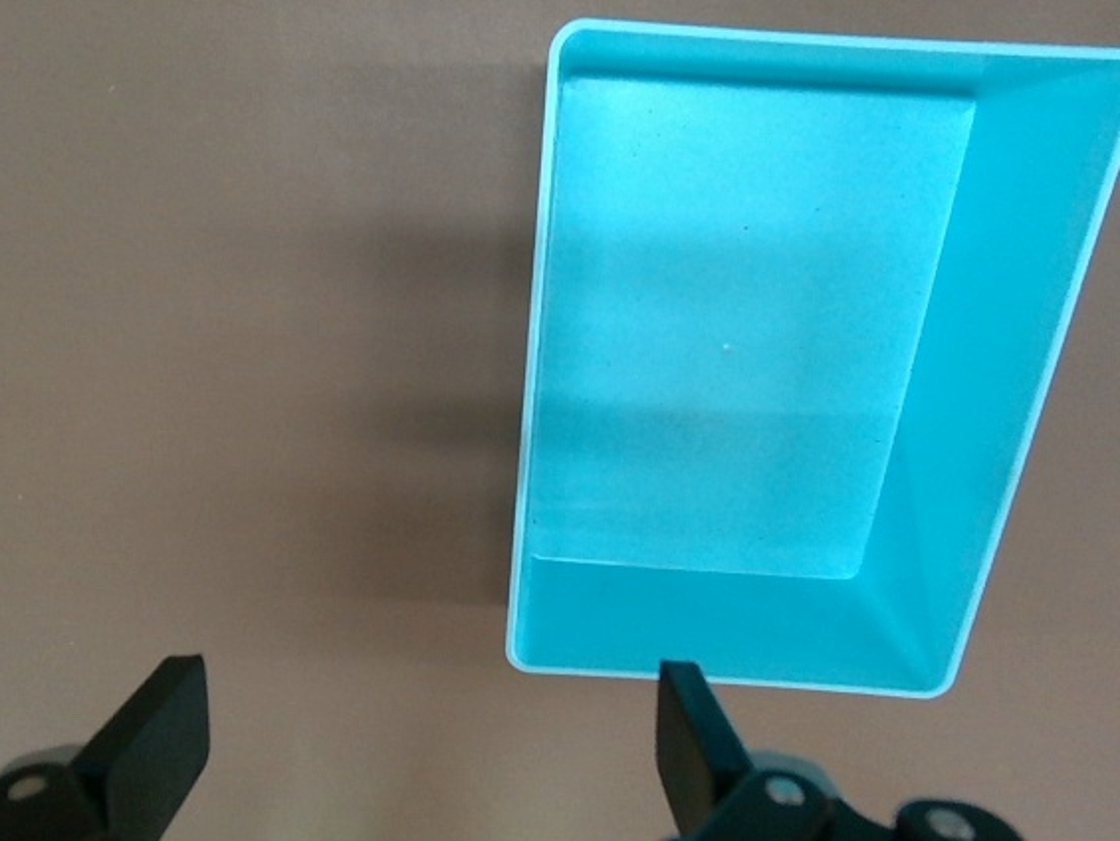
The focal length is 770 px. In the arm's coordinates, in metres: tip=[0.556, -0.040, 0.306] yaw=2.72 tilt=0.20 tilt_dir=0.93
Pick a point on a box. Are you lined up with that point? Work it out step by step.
Box: at (1021, 322)
Going straight down, the gripper lands at: (489, 344)
Error right in the picture ≈ 0.258 m
Error up in the picture ≈ 0.030 m
Picture right, in the arm's axes = (cos(yaw), sin(yaw)) = (cos(2.72), sin(2.72)) = (-0.912, 0.409)
Picture up, in the arm's axes = (-sin(yaw), cos(yaw)) = (-0.409, -0.912)
Move = error right × picture right + error up × picture up = 0.258 × (-0.912, 0.409) + 0.030 × (-0.409, -0.912) = (-0.248, 0.078) m
New position = tip + move = (0.556, -0.040) + (-0.248, 0.078) = (0.308, 0.038) m
Length of the move = √((-0.248)² + 0.078²) = 0.260 m
Lined up (within 0.02 m)? 0.260 ≥ 0.02, so no
